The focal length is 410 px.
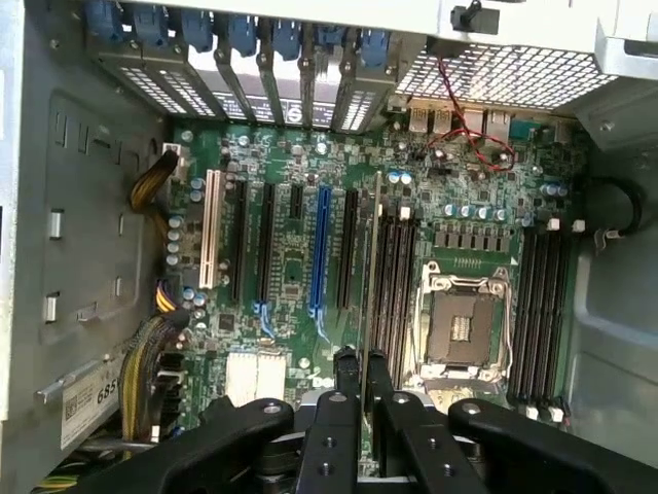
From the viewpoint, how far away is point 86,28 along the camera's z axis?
0.185 m

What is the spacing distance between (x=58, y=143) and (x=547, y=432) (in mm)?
209

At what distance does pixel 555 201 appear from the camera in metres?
0.318

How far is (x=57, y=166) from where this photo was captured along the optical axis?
178 mm

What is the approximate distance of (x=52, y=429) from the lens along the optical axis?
7.67 inches

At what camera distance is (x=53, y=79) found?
170 millimetres

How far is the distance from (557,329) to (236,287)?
0.253m

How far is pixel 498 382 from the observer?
0.320 metres

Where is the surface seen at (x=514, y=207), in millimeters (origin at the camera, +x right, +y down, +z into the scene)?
(146, -35, 316)

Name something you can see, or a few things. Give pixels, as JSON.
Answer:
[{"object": "long green ram stick", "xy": [370, 268]}]

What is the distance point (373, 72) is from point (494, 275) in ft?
0.636

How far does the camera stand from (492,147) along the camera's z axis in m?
0.290

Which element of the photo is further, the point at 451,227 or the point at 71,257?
the point at 451,227

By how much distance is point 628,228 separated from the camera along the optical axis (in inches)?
10.77

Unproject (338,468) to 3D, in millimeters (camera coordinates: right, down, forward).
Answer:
(2, 41, 76)

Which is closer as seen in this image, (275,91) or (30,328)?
(30,328)

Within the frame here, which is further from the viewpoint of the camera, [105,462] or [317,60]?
[105,462]

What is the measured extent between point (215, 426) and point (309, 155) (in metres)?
0.242
